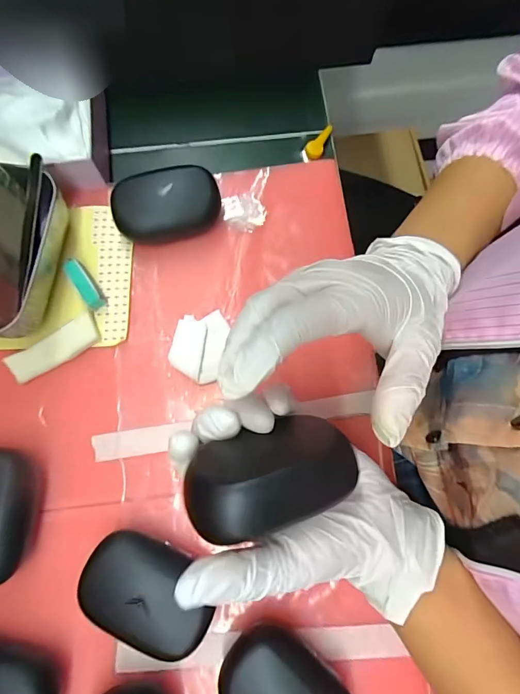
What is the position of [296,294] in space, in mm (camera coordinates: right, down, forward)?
(18, -25, 185)

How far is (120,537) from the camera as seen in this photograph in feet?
0.835

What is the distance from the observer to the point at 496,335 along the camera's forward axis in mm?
207

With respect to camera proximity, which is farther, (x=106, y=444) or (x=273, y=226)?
(x=273, y=226)

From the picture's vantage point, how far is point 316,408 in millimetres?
294

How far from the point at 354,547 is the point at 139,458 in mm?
172

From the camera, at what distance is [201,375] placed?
0.974ft

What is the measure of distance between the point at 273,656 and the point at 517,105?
1.289 feet

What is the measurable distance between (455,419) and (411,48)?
2.850ft

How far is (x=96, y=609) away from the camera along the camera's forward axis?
23.6 cm

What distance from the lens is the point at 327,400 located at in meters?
0.297

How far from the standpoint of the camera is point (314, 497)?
0.176 metres

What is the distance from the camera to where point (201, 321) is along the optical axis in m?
0.307

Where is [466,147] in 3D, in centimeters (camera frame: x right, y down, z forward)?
(15.2, -14.7, 28.3)

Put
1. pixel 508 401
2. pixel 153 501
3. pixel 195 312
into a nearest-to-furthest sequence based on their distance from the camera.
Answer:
pixel 508 401 < pixel 153 501 < pixel 195 312

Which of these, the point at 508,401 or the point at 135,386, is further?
the point at 135,386

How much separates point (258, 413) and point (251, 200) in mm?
212

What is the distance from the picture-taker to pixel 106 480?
28.8 cm

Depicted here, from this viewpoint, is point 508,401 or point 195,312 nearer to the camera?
point 508,401

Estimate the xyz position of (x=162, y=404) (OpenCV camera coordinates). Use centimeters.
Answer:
(-7.5, 4.4, 29.5)

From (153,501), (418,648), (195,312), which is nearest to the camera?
(418,648)

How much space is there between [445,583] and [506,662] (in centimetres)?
4.6

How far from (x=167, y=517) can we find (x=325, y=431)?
5.79 inches
